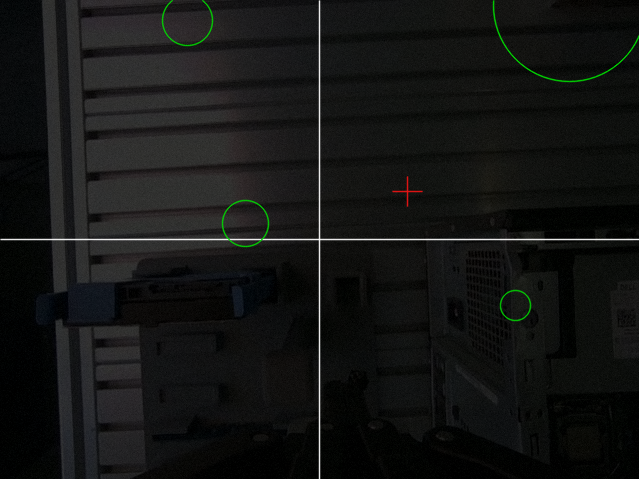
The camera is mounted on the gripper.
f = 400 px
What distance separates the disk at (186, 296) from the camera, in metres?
0.218
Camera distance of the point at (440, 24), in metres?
0.374
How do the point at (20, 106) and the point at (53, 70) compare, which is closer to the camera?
point at (53, 70)
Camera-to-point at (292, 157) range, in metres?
0.374
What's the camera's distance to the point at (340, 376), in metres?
0.364
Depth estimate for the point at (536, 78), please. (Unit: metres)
0.375
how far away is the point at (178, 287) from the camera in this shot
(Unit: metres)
0.219
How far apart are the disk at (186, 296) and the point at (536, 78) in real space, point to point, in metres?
0.373
